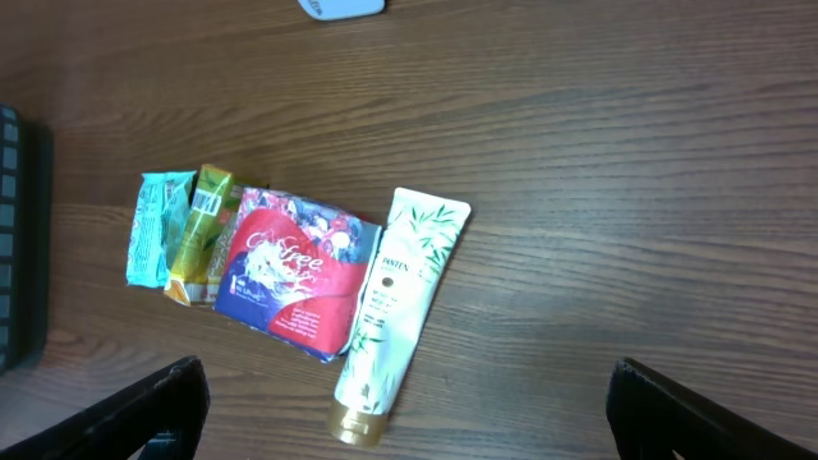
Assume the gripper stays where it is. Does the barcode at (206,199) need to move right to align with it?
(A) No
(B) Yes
B
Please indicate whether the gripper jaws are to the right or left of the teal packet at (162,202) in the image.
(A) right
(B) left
A
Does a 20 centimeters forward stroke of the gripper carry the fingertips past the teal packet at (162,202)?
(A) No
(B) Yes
A
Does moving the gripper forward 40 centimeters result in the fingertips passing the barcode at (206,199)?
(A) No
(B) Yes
B
